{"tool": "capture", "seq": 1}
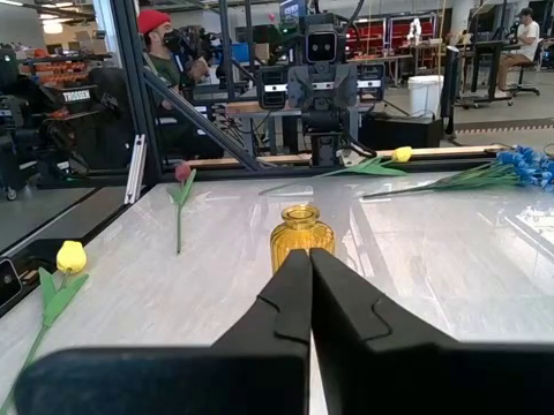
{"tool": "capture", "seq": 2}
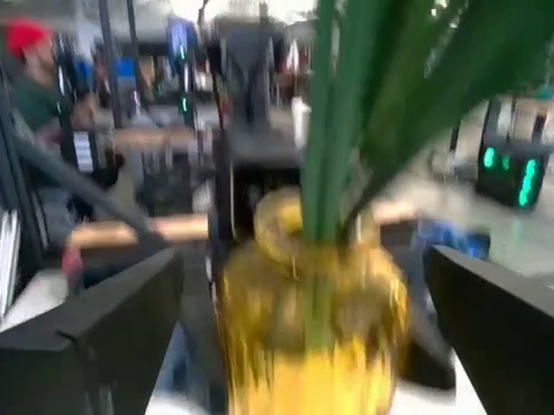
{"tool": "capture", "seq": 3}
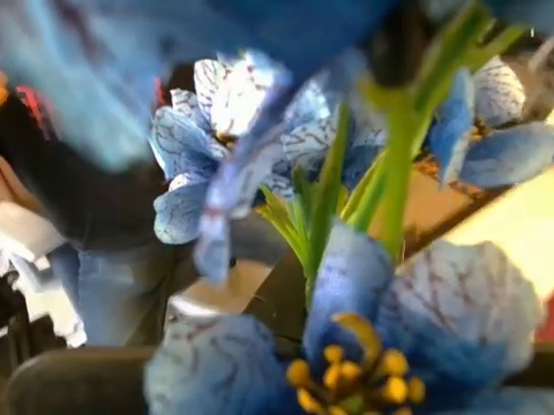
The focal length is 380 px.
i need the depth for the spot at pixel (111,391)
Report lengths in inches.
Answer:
1.4 inches
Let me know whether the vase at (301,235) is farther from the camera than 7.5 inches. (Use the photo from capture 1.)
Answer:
yep
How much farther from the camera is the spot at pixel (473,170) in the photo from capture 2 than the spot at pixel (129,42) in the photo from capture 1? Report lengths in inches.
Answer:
116.6 inches
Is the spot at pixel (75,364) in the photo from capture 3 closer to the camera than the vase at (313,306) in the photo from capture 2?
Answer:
yep
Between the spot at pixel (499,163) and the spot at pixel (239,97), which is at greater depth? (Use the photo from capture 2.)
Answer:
the spot at pixel (499,163)
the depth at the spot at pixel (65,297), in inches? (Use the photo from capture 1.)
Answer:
16.7 inches
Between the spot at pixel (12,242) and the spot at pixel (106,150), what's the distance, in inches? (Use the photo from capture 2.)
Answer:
57.7 inches
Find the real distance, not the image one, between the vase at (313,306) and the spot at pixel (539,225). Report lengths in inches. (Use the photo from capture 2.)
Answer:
133.4 inches
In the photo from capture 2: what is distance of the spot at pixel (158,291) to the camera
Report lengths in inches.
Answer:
3.4 inches
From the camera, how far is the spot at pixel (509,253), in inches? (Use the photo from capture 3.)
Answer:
20.4 inches
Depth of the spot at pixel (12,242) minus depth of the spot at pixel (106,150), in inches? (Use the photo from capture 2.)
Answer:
-52.8 inches
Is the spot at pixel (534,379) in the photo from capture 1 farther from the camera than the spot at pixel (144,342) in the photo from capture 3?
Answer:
nope
